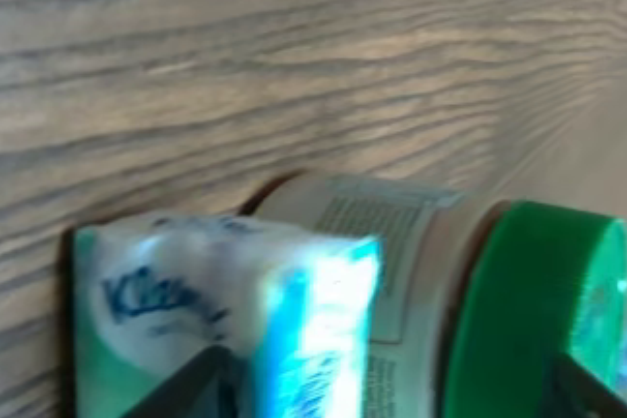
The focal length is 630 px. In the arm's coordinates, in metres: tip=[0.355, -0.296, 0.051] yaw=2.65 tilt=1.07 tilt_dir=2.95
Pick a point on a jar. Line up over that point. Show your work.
Jar: pixel (513, 341)
Spot straight below the gripper: (334, 364)
Offset right in the image ≈ 0.029 m
Offset up in the image ≈ -0.004 m
Image right, in the arm's axes = (cos(yaw), sin(yaw)) = (cos(2.65), sin(2.65)) = (-0.882, 0.472)
Image up, in the arm's axes = (-sin(yaw), cos(yaw)) = (-0.472, -0.882)
Move = offset right * image right + offset up * image up = 0.029 * (-0.882, 0.472) + (-0.004) * (-0.472, -0.882) = (-0.024, 0.017) m
Goal = tip + move = (0.355, -0.296) + (-0.024, 0.017) = (0.331, -0.279) m
Length of the move = sqrt((-0.024)^2 + 0.017^2) = 0.029 m
Lined up to begin with (within 0.02 m)? 0.029 >= 0.02, so no
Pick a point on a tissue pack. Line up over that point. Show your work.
Tissue pack: pixel (252, 331)
Spot straight below the gripper: (334, 364)
Offset right in the image ≈ -0.013 m
Offset up in the image ≈ 0.009 m
Image right, in the arm's axes = (cos(yaw), sin(yaw)) = (cos(2.65), sin(2.65)) = (-0.882, 0.472)
Image up, in the arm's axes = (-sin(yaw), cos(yaw)) = (-0.472, -0.882)
Move = offset right * image right + offset up * image up = -0.013 * (-0.882, 0.472) + 0.009 * (-0.472, -0.882) = (0.007, -0.014) m
Goal = tip + move = (0.355, -0.296) + (0.007, -0.014) = (0.362, -0.310) m
Length of the move = sqrt(0.007^2 + (-0.014)^2) = 0.016 m
Lined up to begin with (within 0.02 m)? 0.016 < 0.02, so yes
